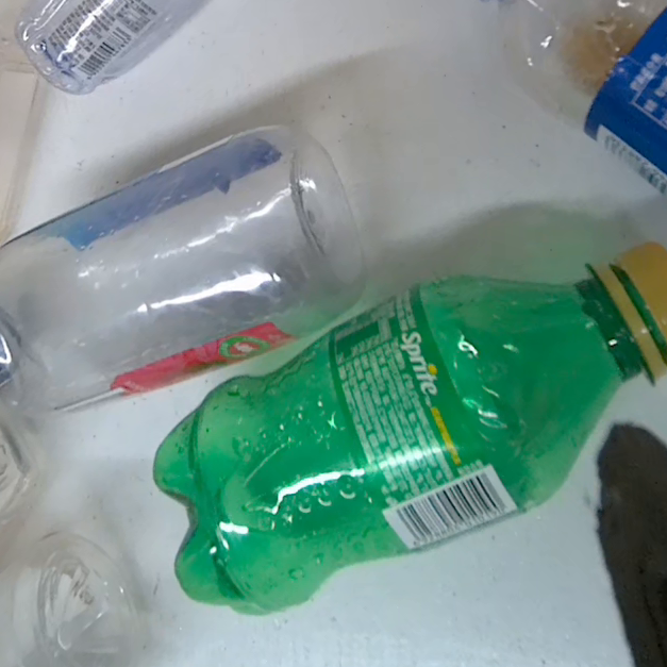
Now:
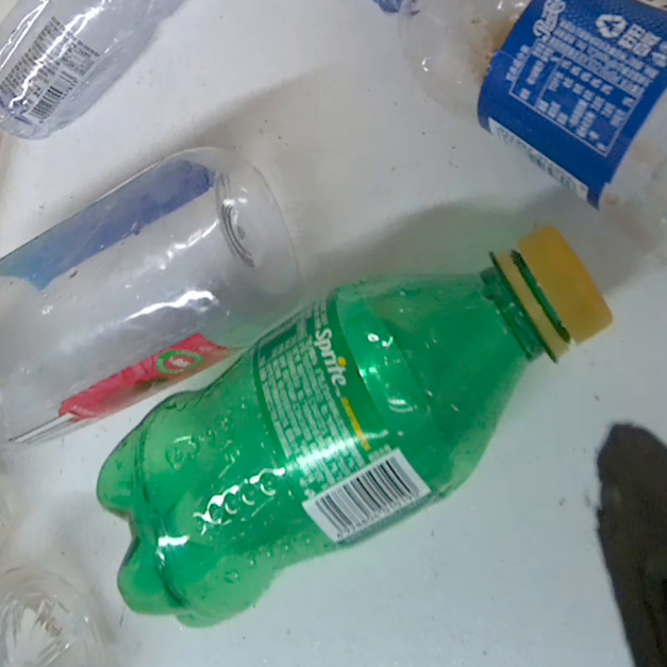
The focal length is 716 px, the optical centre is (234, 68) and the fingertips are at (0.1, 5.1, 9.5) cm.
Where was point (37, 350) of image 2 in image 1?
[84, 318]
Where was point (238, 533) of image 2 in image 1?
[306, 529]
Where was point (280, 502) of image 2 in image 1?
[355, 505]
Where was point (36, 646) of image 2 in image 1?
[71, 613]
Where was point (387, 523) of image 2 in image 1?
[466, 534]
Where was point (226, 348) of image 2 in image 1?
[292, 336]
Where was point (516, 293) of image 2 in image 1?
[620, 310]
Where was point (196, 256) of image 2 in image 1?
[265, 239]
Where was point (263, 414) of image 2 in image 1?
[343, 415]
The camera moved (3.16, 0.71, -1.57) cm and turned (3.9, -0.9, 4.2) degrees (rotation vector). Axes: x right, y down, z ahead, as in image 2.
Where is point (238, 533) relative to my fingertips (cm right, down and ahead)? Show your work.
In image 1: (306, 529)
Lens distortion: small
Corrected for the turn = (306, 529) rotated by (-3.9, 0.9, -4.2) degrees = (358, 595)
Disparity in x = 358 - 238 = 120 px
Pixels from centre = 358 - 234 = 124 px
Depth = (focal length × move right - pixels from centre × move ahead) / disparity = (716 × 3.16 - 124 × (-1.57)) / 120 = (2262.56 - (-194.68)) / 120 = 2457.24 / 120 = 20.5 cm
Right of the camera ≈ 0.1 cm
Down from the camera ≈ 12.5 cm
From the fingertips = (right, down, depth) - fingertips = (0.1, 12.5, 20.5) - (0.1, 5.1, 9.5) = (0.0, 7.4, 11.0) cm
Would the fingertips close on that exact spot? no
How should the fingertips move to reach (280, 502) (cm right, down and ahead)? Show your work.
In image 1: (355, 505)
Lens distortion: small
Corrected for the turn = (355, 505) rotated by (-3.9, 0.9, -4.2) degrees = (407, 565)
Disparity in x = 407 - 280 = 127 px
Pixels from centre = 407 - 234 = 173 px
Depth = (focal length × move right - pixels from centre × move ahead) / disparity = (716 × 3.16 - 173 × (-1.57)) / 127 = (2262.56 - (-271.61)) / 127 = 2534.17 / 127 = 20.0 cm
Right of the camera ≈ 1.3 cm
Down from the camera ≈ 11.4 cm
From the fingertips = (right, down, depth) - fingertips = (1.3, 11.4, 20.0) - (0.1, 5.1, 9.5) = (1.2, 6.3, 10.5) cm
Would the fingertips close on that exact spot? no
